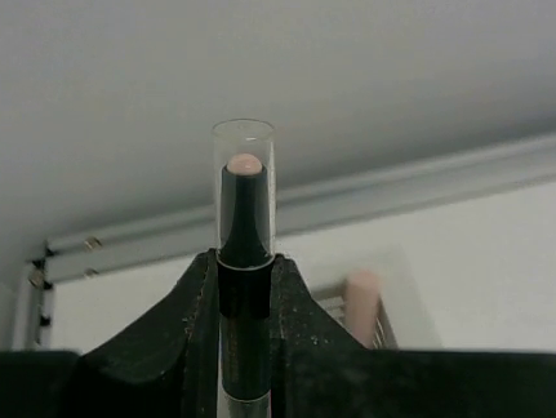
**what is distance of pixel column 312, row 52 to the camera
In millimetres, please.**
338

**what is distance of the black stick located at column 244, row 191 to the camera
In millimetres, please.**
126

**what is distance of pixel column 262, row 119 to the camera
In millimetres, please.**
376

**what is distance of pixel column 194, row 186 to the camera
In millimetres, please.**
419

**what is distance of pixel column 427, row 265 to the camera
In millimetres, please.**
349

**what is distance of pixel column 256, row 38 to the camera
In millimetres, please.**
323

